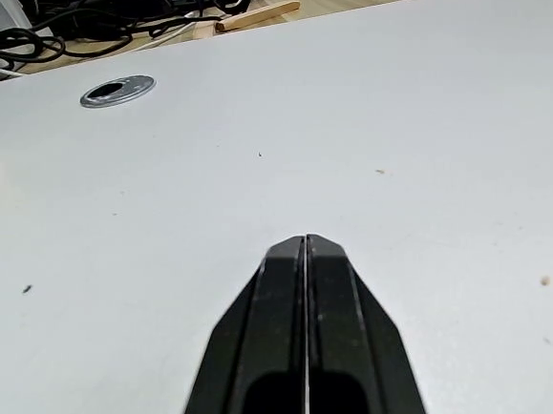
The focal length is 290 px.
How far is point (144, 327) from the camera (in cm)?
11.7
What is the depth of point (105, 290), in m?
0.133
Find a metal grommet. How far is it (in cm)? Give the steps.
Location: (119, 91)
Edge pixels: (80, 102), (154, 80)
Span in the image = sqrt((154 - 80)^2 + (102 - 80)^2) = 77 px
Real span: about 7.2 cm
Depth = focal length * real span / span in the image = 290 * 7.2 / 77 = 27.1 cm
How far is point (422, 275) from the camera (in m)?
0.121
